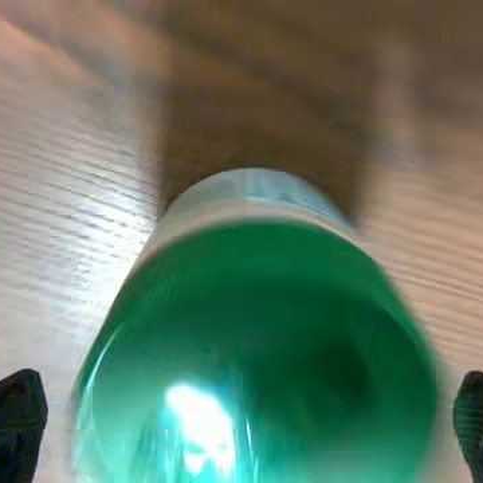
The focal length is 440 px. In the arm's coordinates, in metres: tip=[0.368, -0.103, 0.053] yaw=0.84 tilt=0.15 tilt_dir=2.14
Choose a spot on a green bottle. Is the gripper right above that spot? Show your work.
Green bottle: pixel (259, 374)
Spot straight below the gripper: (241, 395)
Offset right in the image ≈ 0.002 m
Offset up in the image ≈ 0.020 m
Image right, in the arm's axes = (cos(yaw), sin(yaw)) = (cos(0.84), sin(0.84)) = (0.667, 0.745)
Image up, in the arm's axes = (-sin(yaw), cos(yaw)) = (-0.745, 0.667)
Move = offset right × image right + offset up × image up = 0.002 × (0.667, 0.745) + 0.020 × (-0.745, 0.667) = (-0.014, 0.015) m
Target = tip + move = (0.368, -0.103) + (-0.014, 0.015) = (0.354, -0.088) m
Distance to move = √((-0.014)² + 0.015²) = 0.021 m
Lined up (within 0.02 m)? 0.021 ≥ 0.02, so no
